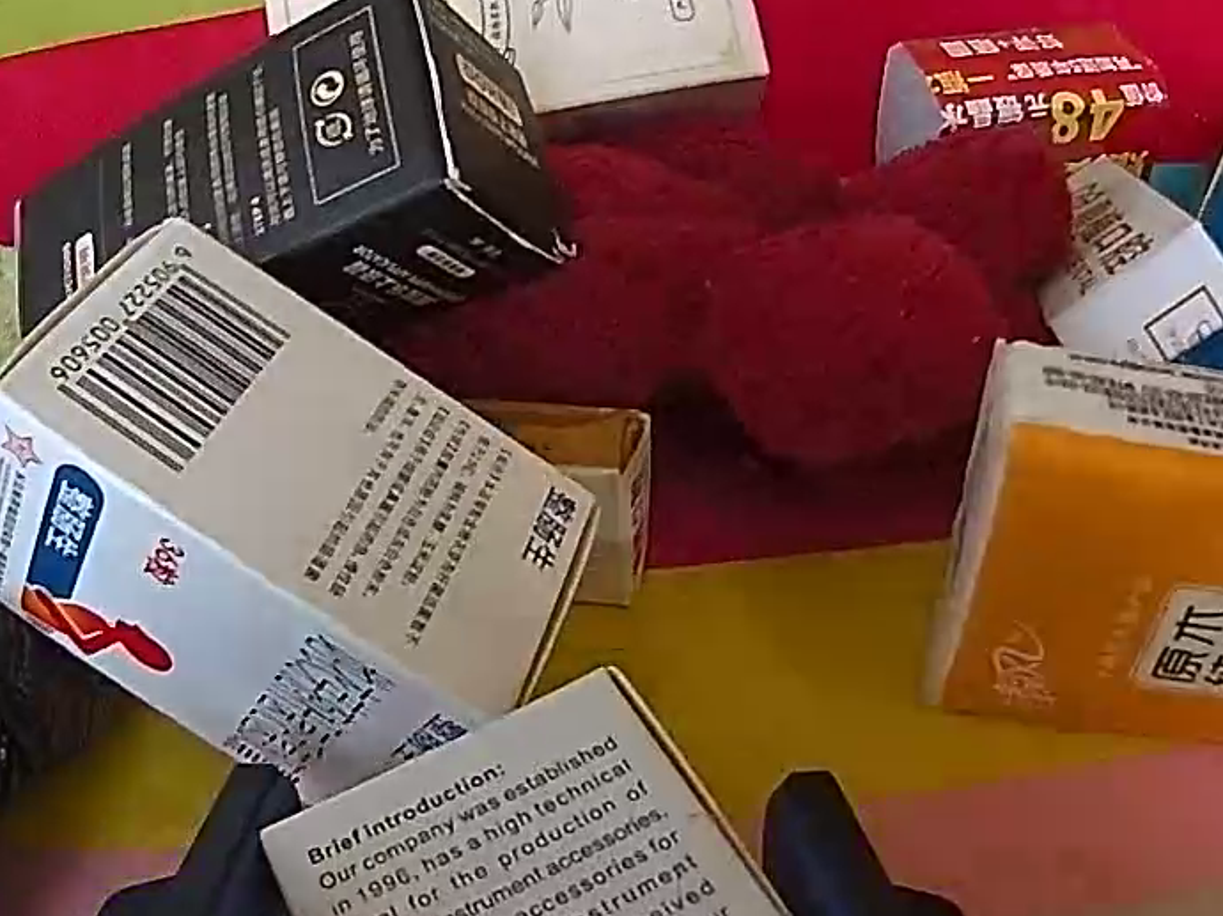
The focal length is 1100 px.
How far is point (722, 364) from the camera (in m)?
0.148
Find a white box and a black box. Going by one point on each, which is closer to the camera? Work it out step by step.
White box: at (225, 498), depth ~ 11.0 cm
Black box: at (364, 155), depth ~ 13.6 cm
Depths: 11.0 < 13.6
Closer to the camera: white box
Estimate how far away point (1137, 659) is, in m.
0.126
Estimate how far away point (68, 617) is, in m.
0.126
